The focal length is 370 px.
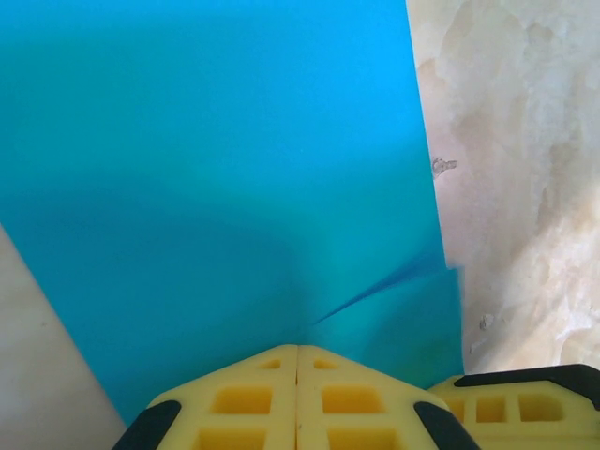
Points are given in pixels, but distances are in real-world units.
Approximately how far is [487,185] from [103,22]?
123 millimetres

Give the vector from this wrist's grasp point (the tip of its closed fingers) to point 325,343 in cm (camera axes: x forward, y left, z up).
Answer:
(0.6, -0.8, 0.3)

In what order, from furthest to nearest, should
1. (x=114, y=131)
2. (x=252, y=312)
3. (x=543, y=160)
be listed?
(x=543, y=160), (x=252, y=312), (x=114, y=131)

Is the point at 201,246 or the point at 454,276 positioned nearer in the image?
the point at 201,246

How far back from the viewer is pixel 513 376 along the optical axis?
0.308ft

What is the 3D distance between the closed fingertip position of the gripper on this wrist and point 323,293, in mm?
19

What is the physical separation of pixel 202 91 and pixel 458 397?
95mm

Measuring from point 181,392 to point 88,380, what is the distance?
19mm

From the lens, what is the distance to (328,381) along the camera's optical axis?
0.07 m

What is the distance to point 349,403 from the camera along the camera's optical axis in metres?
0.07

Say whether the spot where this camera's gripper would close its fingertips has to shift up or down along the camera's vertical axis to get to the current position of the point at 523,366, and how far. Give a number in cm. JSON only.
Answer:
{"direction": "down", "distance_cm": 3.1}

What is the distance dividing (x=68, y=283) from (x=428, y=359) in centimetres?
11.1

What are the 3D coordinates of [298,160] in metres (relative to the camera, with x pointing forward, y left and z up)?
(0.086, -0.001, 0.016)

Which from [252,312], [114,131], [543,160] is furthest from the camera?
[543,160]

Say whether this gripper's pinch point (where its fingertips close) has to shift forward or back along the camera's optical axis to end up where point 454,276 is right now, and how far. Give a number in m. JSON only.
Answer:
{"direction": "forward", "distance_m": 0.034}

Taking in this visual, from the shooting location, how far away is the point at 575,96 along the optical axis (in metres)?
0.16

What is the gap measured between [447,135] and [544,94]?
0.06m

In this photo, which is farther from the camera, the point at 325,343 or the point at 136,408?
the point at 325,343

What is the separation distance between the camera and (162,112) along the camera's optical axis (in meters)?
0.07

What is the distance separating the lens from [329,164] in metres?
0.09

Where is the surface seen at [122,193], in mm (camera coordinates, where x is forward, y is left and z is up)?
(66, 31, 6)

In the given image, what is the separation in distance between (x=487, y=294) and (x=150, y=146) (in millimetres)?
133

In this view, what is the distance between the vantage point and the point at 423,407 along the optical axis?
0.06 m

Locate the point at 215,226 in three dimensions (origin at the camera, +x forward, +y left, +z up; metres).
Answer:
(0.077, 0.017, 0.000)

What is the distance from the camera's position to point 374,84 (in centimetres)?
9.5

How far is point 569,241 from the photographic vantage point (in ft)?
0.58

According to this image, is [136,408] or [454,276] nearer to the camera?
[136,408]
